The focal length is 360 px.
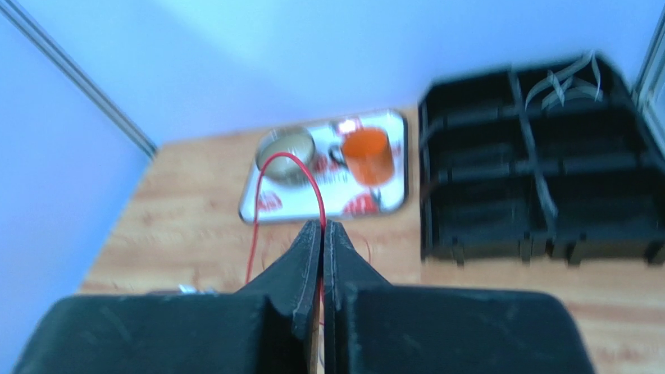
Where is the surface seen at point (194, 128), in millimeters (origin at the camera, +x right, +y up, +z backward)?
(-376, 160, -975)

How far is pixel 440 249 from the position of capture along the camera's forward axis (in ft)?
1.752

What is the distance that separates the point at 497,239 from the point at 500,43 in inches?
15.18

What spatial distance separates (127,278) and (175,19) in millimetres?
560

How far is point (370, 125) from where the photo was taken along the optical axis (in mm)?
826

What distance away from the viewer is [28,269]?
74.3 cm

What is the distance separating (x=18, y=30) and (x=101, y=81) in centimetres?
17.9

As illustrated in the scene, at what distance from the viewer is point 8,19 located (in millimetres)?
723

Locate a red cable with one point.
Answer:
(318, 194)

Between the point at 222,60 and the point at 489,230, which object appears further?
the point at 222,60

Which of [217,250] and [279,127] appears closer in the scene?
[217,250]

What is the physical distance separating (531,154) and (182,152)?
2.832ft

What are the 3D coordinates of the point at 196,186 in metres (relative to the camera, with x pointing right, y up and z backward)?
(-0.343, 0.001, -0.900)

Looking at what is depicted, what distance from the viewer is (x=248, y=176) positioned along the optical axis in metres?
0.858

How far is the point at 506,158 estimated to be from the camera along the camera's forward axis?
2.168ft

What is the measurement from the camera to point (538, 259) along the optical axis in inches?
21.21

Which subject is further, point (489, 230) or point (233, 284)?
point (233, 284)

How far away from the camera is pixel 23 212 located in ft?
2.425
